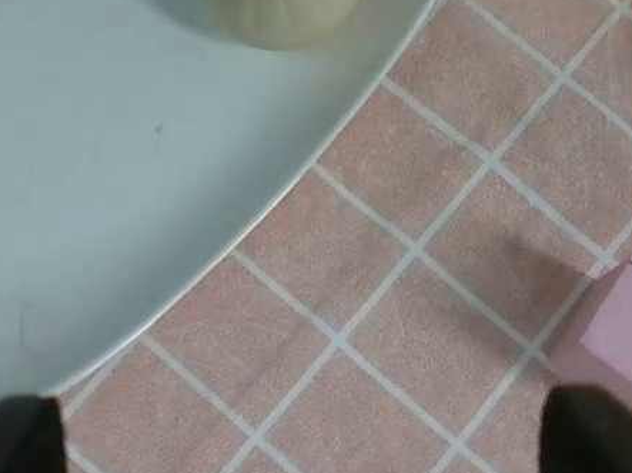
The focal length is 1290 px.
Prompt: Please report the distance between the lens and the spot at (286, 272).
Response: 41.5 centimetres.

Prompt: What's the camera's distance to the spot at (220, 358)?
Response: 40.4 centimetres.

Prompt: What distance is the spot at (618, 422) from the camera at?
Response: 10.9 centimetres.

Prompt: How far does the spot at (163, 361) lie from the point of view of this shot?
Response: 40.2 centimetres.

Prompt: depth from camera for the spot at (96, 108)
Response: 41.8 centimetres.

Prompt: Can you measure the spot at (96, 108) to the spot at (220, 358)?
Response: 9.1 centimetres.

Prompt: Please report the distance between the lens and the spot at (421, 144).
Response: 43.3 centimetres.

